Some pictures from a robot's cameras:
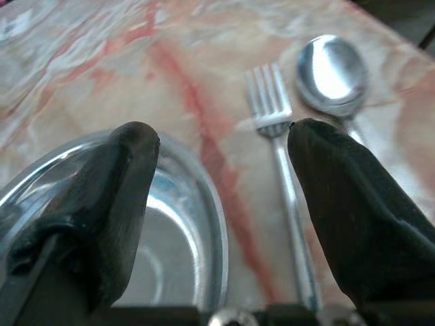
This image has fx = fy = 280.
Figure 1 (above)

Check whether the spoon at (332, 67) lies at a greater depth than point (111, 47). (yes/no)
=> no
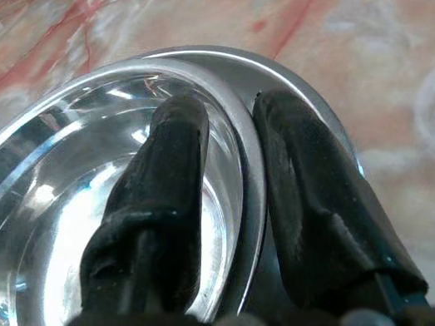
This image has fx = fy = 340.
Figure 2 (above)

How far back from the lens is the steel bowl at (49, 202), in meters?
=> 0.164
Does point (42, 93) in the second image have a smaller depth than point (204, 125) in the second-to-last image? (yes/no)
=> no
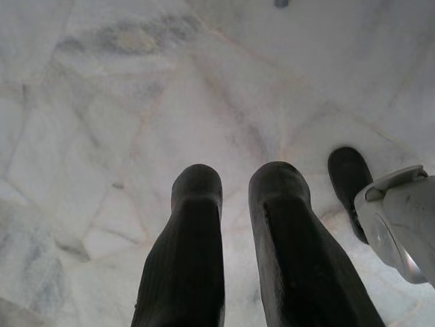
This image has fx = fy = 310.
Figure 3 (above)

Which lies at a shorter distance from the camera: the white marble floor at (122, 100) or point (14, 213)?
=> white marble floor at (122, 100)
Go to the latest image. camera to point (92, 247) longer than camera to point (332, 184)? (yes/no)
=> yes
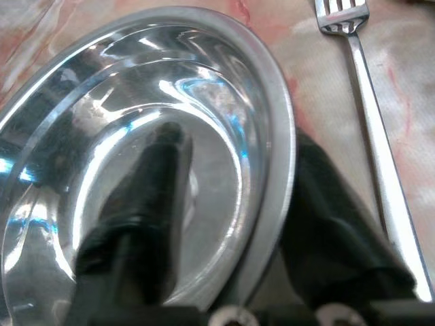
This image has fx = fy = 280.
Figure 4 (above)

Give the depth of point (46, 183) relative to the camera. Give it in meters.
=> 0.148
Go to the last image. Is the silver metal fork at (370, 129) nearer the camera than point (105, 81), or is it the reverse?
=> silver metal fork at (370, 129)
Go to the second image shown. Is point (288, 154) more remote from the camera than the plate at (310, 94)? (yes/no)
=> no
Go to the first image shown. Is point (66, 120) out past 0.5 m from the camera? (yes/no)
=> no
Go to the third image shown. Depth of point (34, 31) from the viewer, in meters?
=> 0.765
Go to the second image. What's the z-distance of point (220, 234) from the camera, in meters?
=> 0.124
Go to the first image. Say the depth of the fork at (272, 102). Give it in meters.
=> 0.184
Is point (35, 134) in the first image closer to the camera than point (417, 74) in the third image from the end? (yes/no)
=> no
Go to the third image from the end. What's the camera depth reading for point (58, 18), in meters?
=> 0.397
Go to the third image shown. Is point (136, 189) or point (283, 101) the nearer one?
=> point (283, 101)
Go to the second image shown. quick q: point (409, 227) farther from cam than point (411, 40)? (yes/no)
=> no
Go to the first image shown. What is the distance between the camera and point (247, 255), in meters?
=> 0.130
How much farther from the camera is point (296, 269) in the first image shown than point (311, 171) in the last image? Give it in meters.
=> 0.051
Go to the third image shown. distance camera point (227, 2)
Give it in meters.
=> 0.614
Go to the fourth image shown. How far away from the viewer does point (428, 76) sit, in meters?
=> 0.114
